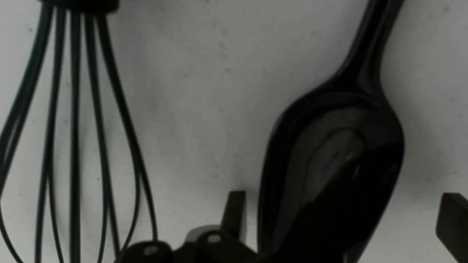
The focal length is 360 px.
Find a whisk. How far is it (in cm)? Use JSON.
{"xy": [83, 5], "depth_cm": 10.0}
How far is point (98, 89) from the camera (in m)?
0.129
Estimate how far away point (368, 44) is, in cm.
11.8
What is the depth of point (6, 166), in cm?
14.6
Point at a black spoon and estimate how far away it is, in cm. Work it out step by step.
Position in the image: (335, 146)
Edges: (290, 107), (403, 151)
Size in pixels = √((403 - 290)² + (151 - 107)²) = 121 px
Real size ≈ 4.5 cm
Depth = focal length × real size / size in pixels = 360 × 4.5 / 121 = 13.4 cm
